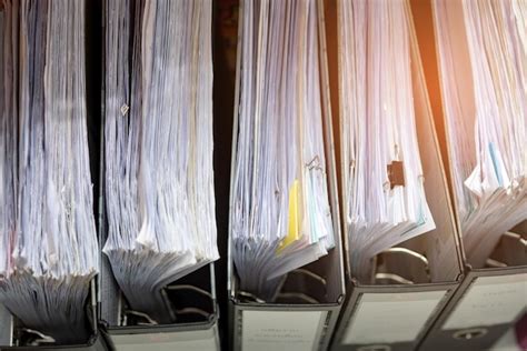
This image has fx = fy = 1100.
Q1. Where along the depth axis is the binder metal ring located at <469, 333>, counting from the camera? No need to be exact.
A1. Estimated at 75 centimeters.

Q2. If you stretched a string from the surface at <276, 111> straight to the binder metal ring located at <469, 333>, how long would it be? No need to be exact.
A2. My estimate is 21 centimeters.

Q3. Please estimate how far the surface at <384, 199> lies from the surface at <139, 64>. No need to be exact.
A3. Close to 17 centimeters.

